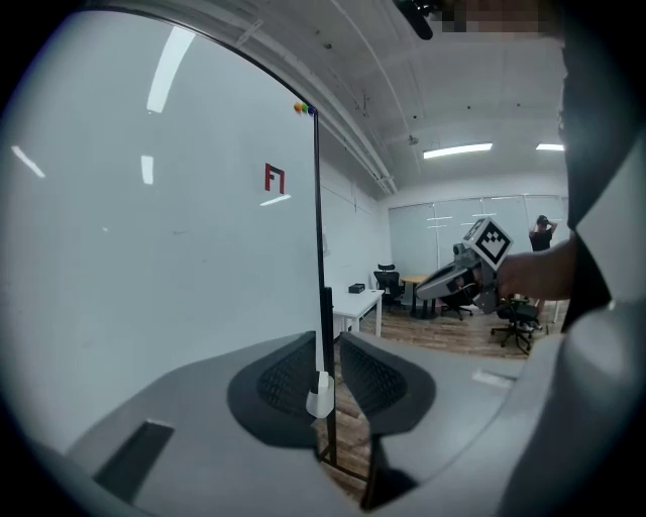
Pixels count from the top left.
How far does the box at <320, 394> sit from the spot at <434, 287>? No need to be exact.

33 centimetres.

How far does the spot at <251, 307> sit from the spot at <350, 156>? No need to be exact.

319 centimetres.

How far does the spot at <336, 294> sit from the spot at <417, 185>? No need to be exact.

324 centimetres.

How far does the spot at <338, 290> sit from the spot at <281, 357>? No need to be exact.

205 centimetres.

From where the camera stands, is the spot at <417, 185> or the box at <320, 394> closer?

The box at <320, 394>.

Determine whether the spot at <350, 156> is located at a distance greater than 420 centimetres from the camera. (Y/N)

N.

